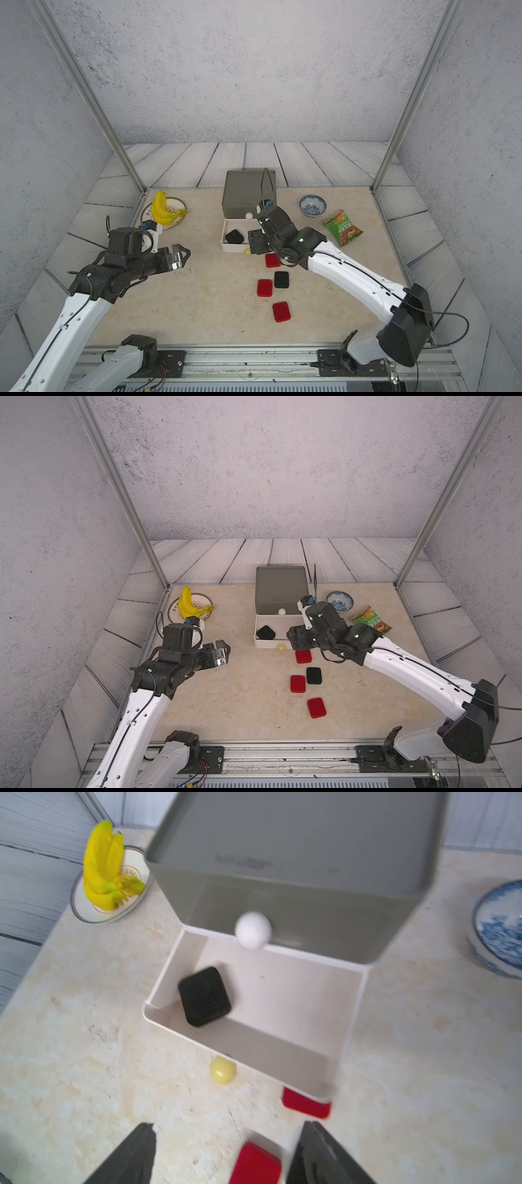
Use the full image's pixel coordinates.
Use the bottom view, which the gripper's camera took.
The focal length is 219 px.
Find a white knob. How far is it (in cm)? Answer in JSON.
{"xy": [253, 929], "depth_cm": 17.0}
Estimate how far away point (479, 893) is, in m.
0.319
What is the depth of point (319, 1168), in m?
0.076
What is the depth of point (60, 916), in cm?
55.7
